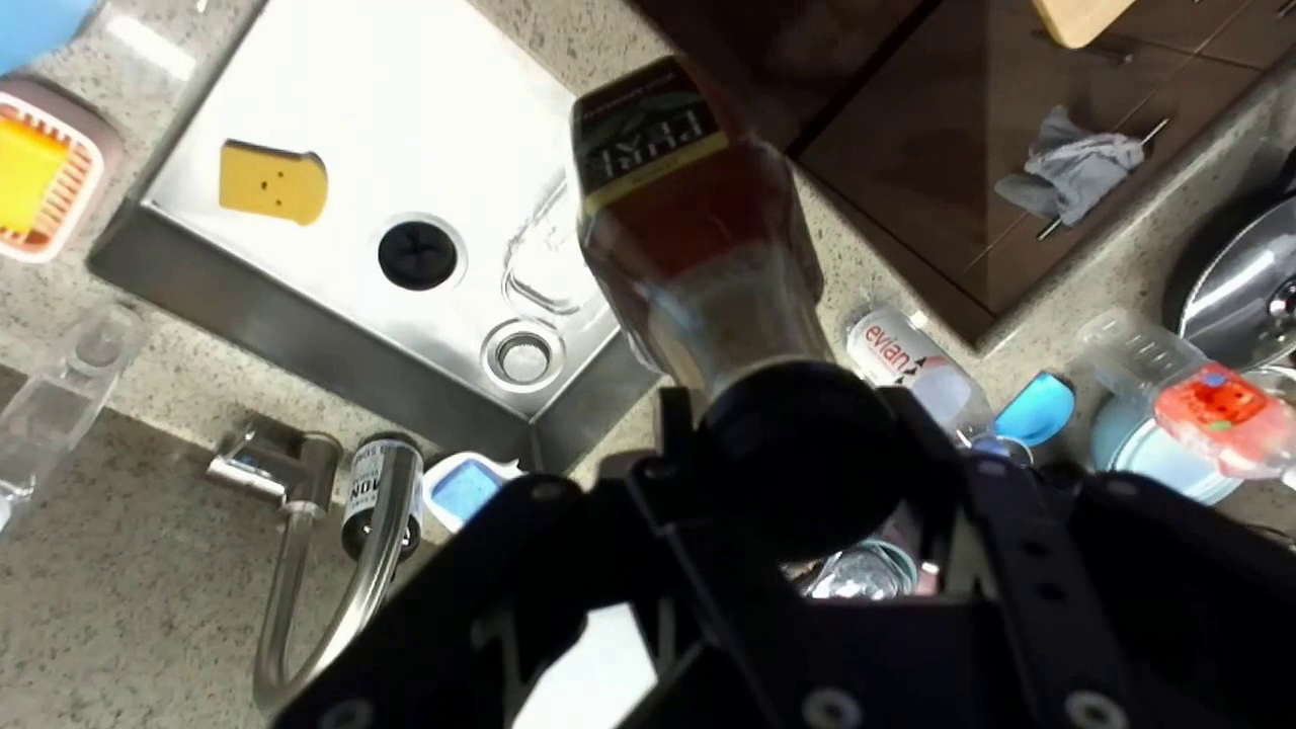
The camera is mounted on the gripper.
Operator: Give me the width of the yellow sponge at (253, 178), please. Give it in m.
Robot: Approximately 0.070 meters.
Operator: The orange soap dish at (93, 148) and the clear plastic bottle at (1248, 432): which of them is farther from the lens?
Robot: The clear plastic bottle.
